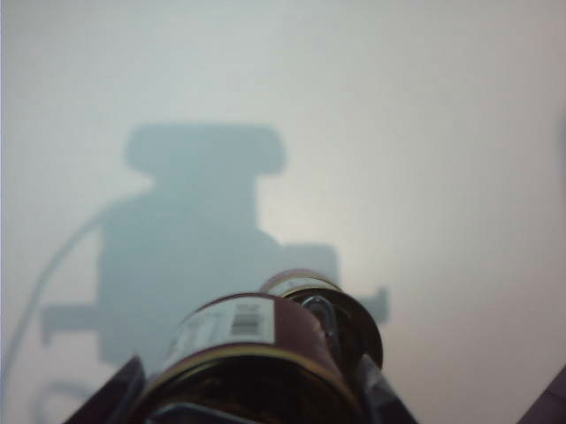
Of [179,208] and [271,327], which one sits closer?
[271,327]

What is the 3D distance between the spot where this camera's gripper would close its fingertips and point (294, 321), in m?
0.017

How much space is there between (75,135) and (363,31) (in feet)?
0.565

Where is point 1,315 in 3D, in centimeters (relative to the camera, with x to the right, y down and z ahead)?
(-15.6, 5.5, 21.6)

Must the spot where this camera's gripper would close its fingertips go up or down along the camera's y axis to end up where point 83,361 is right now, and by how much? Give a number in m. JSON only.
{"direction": "down", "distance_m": 0.043}

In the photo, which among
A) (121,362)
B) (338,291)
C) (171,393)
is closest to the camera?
(171,393)

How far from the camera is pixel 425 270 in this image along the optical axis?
9.17 inches

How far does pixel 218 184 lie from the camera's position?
0.742 ft

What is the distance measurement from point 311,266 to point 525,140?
14.7 centimetres

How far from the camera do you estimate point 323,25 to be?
9.15 inches

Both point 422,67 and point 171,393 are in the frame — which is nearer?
point 171,393

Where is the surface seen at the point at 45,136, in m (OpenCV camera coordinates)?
(-0.134, -0.042, 0.220)

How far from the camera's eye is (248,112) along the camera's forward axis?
22.8cm

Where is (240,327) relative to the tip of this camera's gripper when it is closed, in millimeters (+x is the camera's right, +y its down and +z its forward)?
(-3, -11, -1)

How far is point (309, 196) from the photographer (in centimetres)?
22.9

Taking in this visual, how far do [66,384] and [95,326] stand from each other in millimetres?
35

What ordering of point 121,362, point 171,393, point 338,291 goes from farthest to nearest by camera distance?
1. point 121,362
2. point 338,291
3. point 171,393

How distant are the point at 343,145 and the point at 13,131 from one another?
0.596ft

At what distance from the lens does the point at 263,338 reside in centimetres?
8.9

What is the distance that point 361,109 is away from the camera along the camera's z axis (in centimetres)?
23.3

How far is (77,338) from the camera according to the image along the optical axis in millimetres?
219

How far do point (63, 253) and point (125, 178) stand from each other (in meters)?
0.052

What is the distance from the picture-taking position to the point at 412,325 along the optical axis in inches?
9.12

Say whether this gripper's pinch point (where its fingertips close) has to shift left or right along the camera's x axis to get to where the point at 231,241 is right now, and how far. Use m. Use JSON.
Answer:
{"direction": "left", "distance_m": 0.024}

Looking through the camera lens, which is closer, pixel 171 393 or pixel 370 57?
pixel 171 393

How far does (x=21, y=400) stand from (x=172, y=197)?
0.136m

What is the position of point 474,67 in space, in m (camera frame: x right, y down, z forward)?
(0.108, -0.086, 0.238)
